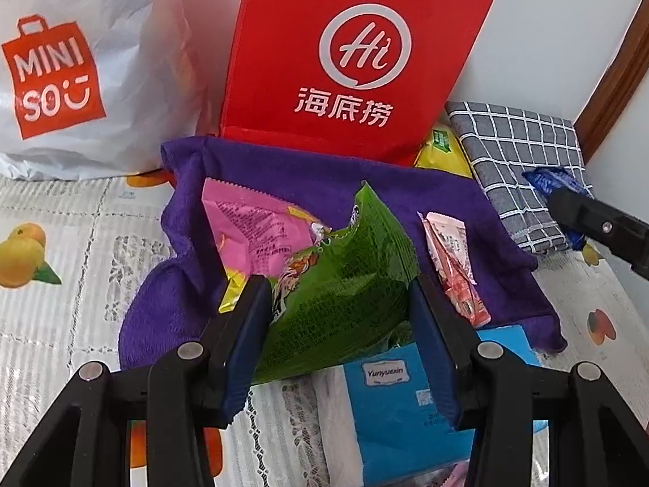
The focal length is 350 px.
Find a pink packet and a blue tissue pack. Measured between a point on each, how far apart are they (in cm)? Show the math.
Pink packet: at (255, 233), depth ≈ 23.6 cm
Blue tissue pack: at (391, 414), depth ≈ 15.7 cm
Gap in the image plane ≈ 12.4 cm
Depth gap = 23.6 - 15.7 = 7.9 cm
Distance = sqrt(gap in the image plane^2 + depth gap^2) = sqrt(12.4^2 + 7.9^2) = 14.7 cm
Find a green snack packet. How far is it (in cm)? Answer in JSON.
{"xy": [345, 283], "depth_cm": 10.6}
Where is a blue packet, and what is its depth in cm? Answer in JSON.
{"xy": [552, 182], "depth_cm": 17.2}
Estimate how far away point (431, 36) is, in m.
0.296
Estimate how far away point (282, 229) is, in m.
0.226
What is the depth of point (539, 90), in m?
0.522
